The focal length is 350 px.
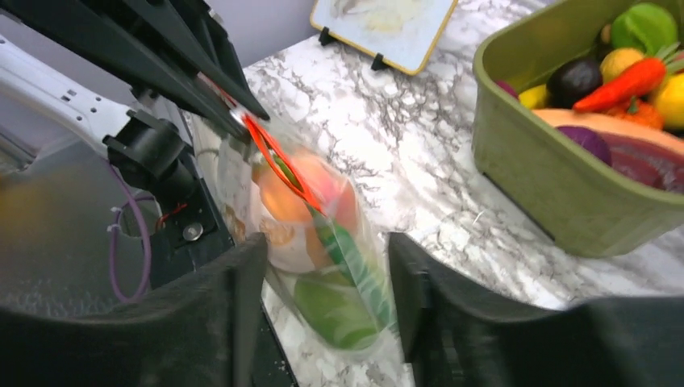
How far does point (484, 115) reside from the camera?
0.409 metres

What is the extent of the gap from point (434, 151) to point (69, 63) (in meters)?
0.641

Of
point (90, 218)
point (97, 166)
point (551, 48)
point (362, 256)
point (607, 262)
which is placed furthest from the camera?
point (97, 166)

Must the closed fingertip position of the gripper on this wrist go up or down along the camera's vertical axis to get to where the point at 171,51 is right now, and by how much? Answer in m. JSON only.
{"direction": "up", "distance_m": 0.096}

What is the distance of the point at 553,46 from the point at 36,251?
0.826 meters

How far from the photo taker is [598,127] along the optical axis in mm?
401

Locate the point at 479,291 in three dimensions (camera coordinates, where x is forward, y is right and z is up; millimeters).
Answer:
(83, 32, -23)

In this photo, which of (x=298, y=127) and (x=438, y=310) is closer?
(x=438, y=310)

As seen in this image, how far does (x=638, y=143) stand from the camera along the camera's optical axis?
0.383 metres

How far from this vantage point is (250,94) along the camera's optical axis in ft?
0.675

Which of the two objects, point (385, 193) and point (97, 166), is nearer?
point (385, 193)

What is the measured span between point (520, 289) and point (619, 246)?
0.109 metres

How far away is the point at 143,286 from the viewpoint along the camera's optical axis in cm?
41.3

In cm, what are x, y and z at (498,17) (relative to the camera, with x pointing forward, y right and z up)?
(69.8, 30.9, 36.0)

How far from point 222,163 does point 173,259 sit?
0.326 m

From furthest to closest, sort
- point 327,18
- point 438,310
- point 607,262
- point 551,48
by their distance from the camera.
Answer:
point 327,18, point 551,48, point 607,262, point 438,310

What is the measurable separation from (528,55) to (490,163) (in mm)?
155

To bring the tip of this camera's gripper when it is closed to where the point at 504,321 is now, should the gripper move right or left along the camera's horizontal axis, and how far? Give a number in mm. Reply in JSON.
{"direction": "right", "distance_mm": 27}

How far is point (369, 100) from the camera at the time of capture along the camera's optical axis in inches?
24.33

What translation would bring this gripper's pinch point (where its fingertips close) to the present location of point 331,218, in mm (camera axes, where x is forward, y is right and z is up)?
(30, 0, 7)

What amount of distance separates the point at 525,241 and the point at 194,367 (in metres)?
0.453

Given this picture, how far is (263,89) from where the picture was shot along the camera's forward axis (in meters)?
0.678

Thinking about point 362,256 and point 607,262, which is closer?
point 362,256

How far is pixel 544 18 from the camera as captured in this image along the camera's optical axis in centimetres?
42.7

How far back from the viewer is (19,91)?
399mm

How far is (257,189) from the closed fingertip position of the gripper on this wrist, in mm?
71

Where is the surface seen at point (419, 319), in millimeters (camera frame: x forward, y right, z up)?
(88, 19, -31)
